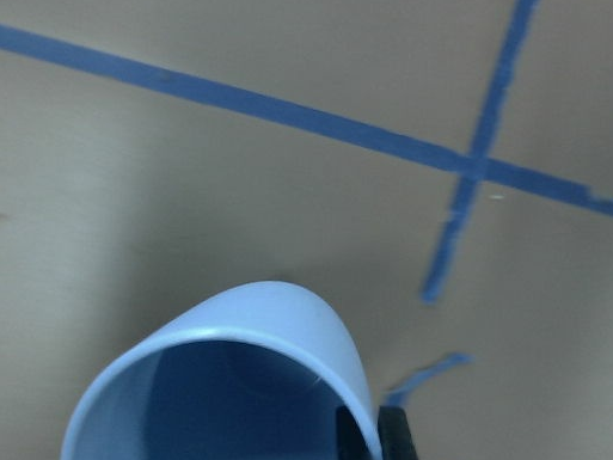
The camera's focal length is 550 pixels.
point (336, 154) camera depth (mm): 235
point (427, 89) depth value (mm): 234
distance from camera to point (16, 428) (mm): 240
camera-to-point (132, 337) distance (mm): 239
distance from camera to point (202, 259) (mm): 237
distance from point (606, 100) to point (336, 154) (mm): 121
